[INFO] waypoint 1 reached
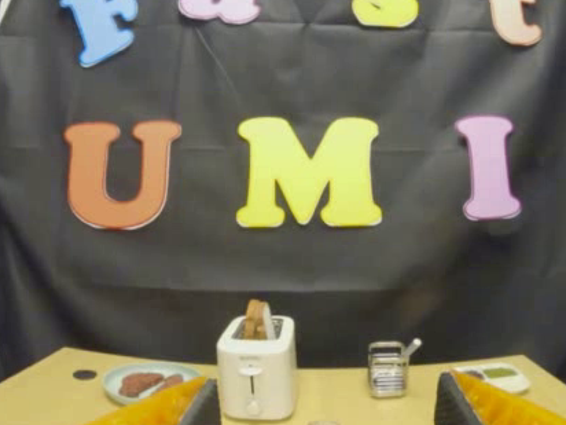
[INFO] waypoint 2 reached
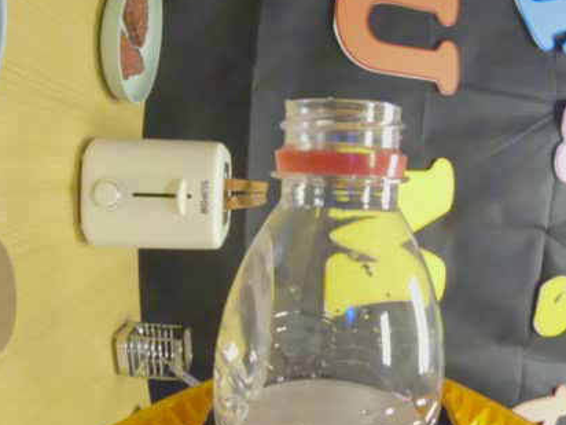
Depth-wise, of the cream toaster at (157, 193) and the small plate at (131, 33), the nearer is the cream toaster.
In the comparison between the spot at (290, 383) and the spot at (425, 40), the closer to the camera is the spot at (290, 383).
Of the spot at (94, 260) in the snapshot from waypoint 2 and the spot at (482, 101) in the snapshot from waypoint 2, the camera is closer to the spot at (94, 260) in the snapshot from waypoint 2.
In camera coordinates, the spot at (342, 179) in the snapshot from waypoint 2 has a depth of 10 centimetres.
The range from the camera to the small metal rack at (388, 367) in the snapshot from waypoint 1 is 77 centimetres.
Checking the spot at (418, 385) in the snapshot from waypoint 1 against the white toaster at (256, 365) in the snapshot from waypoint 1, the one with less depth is the white toaster at (256, 365) in the snapshot from waypoint 1.
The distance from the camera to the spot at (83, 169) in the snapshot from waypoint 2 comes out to 45 centimetres.
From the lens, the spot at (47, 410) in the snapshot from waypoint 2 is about 34 centimetres away.
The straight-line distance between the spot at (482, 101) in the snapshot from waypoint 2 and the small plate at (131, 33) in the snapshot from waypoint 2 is 76 centimetres.
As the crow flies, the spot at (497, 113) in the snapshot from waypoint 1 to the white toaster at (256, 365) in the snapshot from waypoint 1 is 91 centimetres.
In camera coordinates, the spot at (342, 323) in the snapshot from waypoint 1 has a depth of 102 centimetres.
